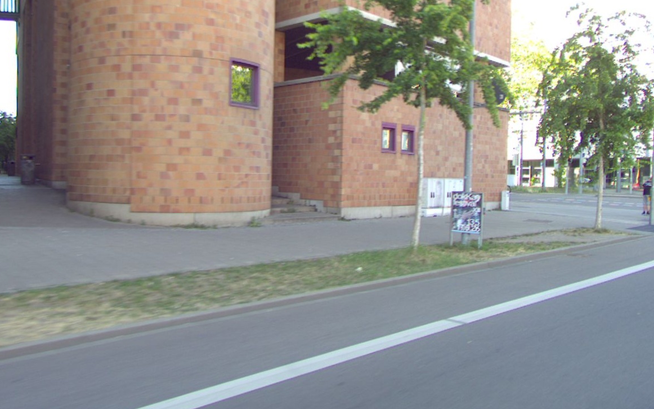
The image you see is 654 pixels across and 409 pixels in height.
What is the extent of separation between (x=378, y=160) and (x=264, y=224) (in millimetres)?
5797

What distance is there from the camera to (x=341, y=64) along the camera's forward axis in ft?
40.8

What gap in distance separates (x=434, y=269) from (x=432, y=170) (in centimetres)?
1264

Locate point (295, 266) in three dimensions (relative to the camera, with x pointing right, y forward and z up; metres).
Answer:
(-0.53, 9.23, -0.98)

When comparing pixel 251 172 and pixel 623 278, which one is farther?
pixel 251 172

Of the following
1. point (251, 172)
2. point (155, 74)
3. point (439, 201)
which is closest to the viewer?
point (155, 74)

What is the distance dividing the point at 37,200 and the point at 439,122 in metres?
14.8

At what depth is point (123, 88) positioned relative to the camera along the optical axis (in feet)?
43.9

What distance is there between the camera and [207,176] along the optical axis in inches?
550

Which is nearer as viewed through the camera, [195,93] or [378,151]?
[195,93]

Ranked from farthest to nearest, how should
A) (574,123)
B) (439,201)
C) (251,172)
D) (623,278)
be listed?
(439,201), (574,123), (251,172), (623,278)

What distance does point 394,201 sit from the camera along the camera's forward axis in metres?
20.1

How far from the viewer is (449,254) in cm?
1121

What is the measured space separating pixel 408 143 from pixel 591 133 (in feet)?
18.8

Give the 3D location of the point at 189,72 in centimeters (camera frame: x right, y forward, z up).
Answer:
(-345, 1358, 318)

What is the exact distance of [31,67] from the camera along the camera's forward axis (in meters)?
28.8

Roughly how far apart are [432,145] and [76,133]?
1319 cm

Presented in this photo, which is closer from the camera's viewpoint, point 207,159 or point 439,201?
point 207,159

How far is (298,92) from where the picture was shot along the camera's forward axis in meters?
19.0

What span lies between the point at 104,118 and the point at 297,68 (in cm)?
1494

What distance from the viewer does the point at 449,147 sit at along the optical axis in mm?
22910

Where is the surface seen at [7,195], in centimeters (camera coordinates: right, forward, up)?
(-970, 1586, 24)

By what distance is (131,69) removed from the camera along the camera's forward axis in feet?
43.7
